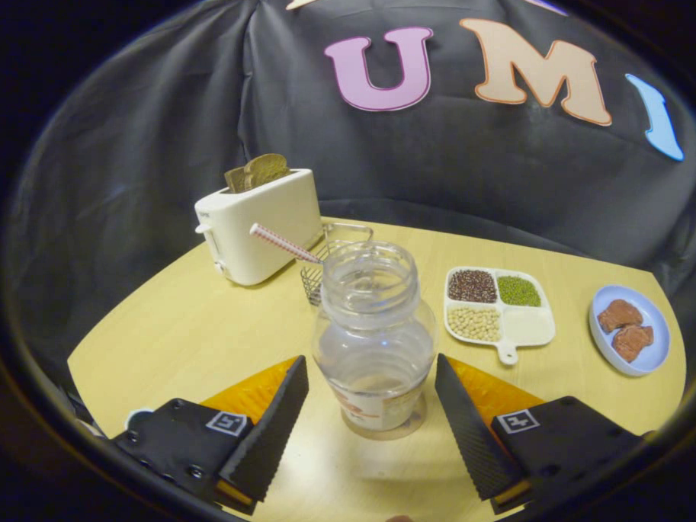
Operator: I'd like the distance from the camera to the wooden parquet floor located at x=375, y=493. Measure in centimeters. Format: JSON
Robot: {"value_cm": null}
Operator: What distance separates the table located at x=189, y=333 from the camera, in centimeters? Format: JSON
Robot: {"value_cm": 31.9}
